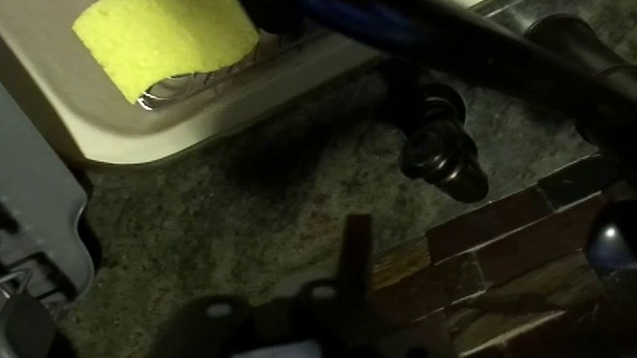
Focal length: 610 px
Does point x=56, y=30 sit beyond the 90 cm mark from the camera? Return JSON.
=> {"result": false}
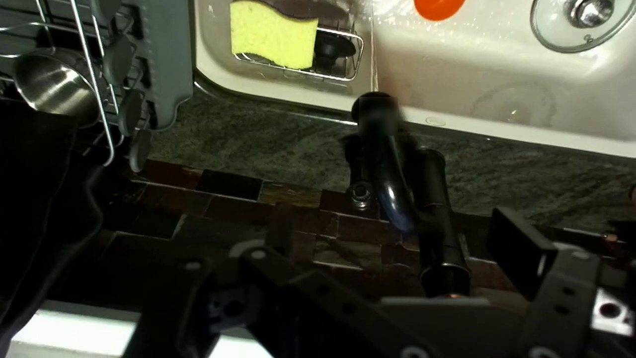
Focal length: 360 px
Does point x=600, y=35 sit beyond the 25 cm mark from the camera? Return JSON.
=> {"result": true}
